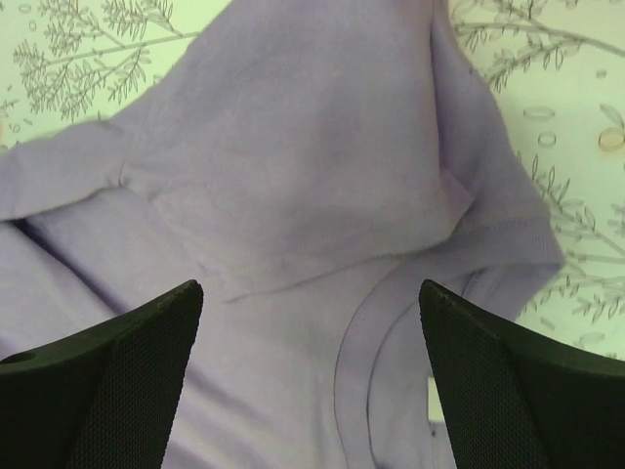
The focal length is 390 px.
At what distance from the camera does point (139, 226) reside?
256 mm

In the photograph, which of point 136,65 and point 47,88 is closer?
point 136,65

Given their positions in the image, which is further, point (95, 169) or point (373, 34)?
point (95, 169)

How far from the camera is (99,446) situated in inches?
3.11

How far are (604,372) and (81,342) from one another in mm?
104

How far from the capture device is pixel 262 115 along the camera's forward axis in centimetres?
20.4

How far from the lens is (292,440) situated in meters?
0.251

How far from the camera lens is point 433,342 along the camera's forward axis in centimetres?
13.2

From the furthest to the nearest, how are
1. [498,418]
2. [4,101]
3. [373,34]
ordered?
[4,101]
[373,34]
[498,418]

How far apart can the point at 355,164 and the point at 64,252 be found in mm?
239

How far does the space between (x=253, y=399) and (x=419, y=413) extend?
10.8 centimetres

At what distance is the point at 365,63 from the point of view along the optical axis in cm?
17.8

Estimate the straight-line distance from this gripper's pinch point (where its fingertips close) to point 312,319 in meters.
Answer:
0.078

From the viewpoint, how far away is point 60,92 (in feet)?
0.834

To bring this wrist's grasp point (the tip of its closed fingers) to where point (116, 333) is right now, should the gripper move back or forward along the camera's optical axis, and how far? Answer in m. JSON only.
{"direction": "back", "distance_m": 0.058}

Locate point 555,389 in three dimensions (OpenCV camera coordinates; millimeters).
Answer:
(42, 26, 65)

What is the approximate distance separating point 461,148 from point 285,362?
0.519 feet

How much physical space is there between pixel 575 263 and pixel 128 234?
0.260 meters

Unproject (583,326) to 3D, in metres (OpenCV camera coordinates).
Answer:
(0.121, 0.039, 0.170)

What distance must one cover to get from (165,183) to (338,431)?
0.187 metres

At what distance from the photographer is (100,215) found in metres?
0.267

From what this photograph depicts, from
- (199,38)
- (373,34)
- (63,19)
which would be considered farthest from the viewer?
(63,19)

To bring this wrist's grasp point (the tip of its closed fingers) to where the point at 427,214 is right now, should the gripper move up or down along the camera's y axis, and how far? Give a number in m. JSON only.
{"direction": "up", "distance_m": 0.031}

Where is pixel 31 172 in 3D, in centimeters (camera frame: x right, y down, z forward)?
(-21.0, -5.0, 28.4)

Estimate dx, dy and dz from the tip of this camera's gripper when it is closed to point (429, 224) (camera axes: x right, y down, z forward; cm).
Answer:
(5.7, -2.6, 3.6)

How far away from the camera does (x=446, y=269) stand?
187mm

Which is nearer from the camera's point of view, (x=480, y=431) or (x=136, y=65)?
(x=480, y=431)
